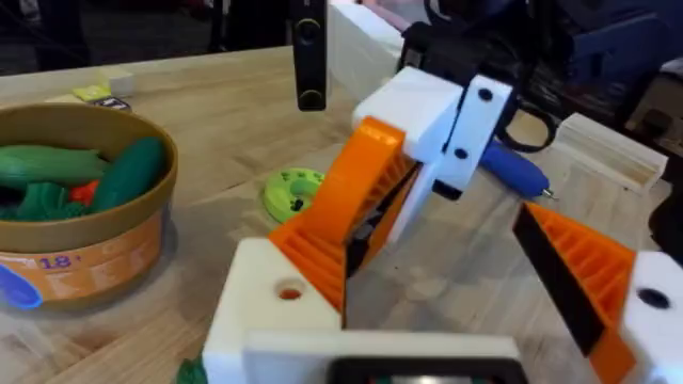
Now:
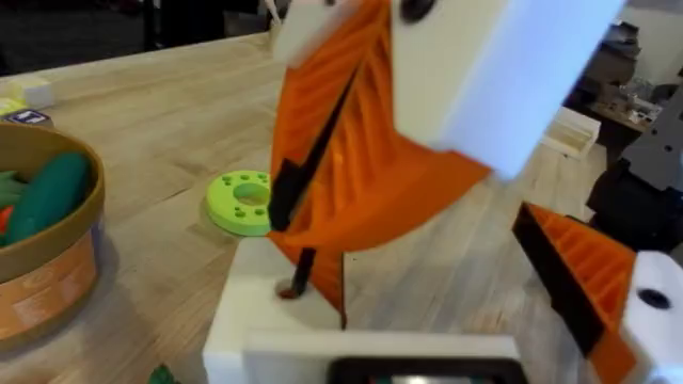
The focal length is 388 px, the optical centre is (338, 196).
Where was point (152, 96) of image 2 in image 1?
[218, 94]
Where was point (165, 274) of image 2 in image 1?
[218, 259]
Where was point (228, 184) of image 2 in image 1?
[286, 179]
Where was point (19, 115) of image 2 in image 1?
[105, 101]
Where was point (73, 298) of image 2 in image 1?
[138, 269]
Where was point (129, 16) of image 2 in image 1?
[199, 20]
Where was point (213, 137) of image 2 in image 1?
[271, 136]
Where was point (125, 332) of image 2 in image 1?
[178, 307]
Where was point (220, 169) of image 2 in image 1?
[276, 166]
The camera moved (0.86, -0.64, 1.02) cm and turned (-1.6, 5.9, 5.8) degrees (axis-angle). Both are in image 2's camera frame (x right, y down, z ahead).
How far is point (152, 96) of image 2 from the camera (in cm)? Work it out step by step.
In image 1: (218, 94)
Lens distortion: small
Corrected for the turn = (218, 94) rotated by (1.6, -5.9, -5.8) degrees = (161, 93)
Parallax in x = 161 - 152 = 9 px, too small to triangulate
Estimated depth ≈ 55.2 cm
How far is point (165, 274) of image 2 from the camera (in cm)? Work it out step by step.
In image 1: (218, 259)
Lens distortion: small
Corrected for the turn = (218, 259) rotated by (1.6, -5.9, -5.8) degrees = (180, 264)
Parallax in x = 180 - 165 = 15 px
Pixels from centre = 180 - 338 = -158 px
Depth = (focal length × move right - pixels from centre × move ahead) / parallax = (388 × 0.86 - (-158) × 1.02) / 15 = (333.68 - (-161.16)) / 15 = 494.84 / 15 = 33.0 cm
